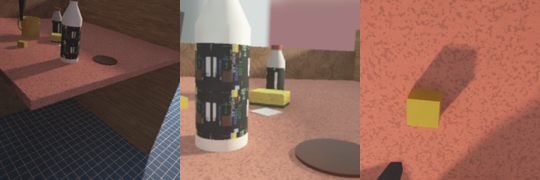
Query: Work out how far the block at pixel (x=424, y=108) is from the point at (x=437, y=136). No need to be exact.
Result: approximately 5 cm
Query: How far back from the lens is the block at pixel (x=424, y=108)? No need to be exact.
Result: approximately 24 cm
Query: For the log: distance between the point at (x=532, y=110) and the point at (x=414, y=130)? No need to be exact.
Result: approximately 13 cm
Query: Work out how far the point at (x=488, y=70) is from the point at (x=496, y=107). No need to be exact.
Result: approximately 4 cm
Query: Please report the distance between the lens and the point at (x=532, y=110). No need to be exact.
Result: approximately 26 cm
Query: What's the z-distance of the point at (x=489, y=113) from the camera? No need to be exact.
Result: approximately 27 cm
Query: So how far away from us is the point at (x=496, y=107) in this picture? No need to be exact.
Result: approximately 27 cm
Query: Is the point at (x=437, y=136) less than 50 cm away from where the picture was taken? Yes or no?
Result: yes
